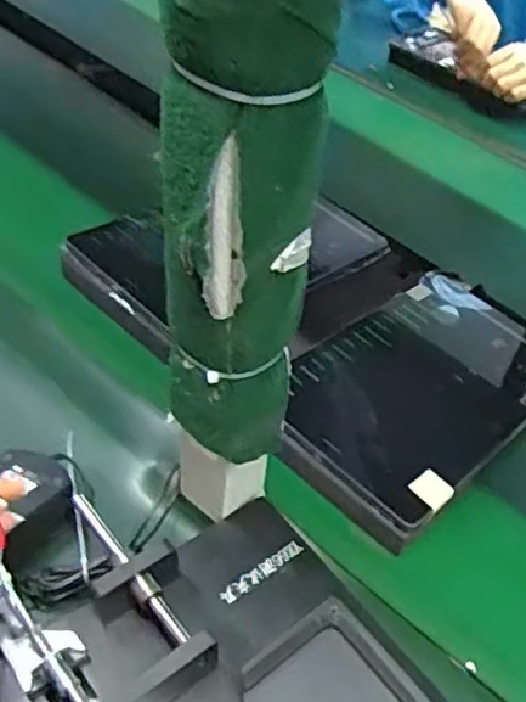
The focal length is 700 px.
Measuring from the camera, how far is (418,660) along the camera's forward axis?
1.330 feet

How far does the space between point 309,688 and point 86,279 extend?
388 mm

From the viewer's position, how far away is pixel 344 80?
0.94 m

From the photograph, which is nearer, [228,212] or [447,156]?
[228,212]

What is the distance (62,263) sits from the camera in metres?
0.65

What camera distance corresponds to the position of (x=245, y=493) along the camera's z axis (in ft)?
1.55

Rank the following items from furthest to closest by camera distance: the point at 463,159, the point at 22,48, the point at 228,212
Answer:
the point at 22,48
the point at 463,159
the point at 228,212

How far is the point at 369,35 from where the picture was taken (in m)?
1.36

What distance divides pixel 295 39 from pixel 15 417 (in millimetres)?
381

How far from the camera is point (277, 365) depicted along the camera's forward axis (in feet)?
1.26

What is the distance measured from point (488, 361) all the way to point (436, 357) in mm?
47

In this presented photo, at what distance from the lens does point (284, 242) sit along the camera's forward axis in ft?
1.05

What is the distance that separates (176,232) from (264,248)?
4.1 cm

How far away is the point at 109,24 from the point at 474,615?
1279 mm

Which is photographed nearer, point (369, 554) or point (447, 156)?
point (369, 554)

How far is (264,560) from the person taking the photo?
0.44 meters

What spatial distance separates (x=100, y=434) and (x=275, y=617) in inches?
7.71

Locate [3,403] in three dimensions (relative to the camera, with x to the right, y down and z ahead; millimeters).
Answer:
(-184, 40, 552)

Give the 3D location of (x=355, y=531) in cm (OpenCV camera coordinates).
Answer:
(6.5, 12.3, 46.7)

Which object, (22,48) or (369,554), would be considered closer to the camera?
(369,554)

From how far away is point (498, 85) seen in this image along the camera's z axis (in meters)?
1.01

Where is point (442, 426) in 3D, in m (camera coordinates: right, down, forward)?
(0.139, 0.058, 0.516)

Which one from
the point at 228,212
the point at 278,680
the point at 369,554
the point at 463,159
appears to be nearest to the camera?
the point at 228,212
